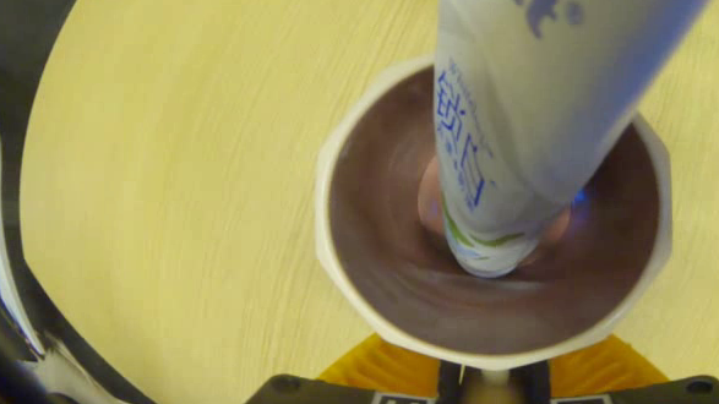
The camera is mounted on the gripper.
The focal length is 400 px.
[request] Which one is less deep in the scene, the cup @ (490, 339) or the worktop @ (202, 76)?
[reply] The cup
[request] I want to know how far the cup @ (490, 339) is from the spot at (717, 71).
[reply] About 17.5 centimeters
[request] Estimate depth: the spot at (332, 252).
[reply] About 8.3 centimeters
[request] Am I right that the spot at (396, 288) is closer to the camera than the spot at (714, 132), or not? Reply YES or NO.
[reply] YES
